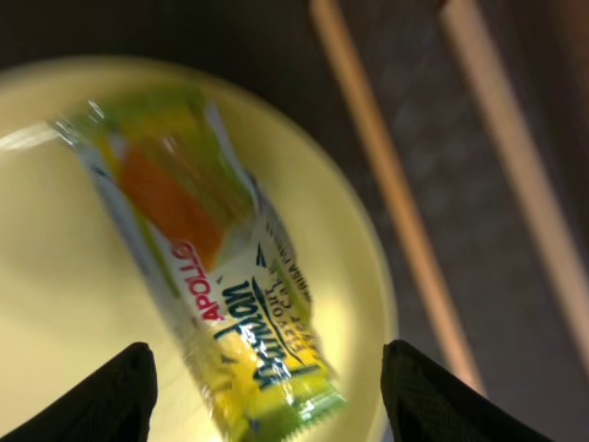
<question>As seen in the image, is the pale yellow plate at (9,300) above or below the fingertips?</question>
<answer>above</answer>
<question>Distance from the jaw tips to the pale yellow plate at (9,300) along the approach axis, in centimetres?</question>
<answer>4.2 centimetres</answer>
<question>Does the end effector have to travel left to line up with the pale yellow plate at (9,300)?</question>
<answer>yes</answer>
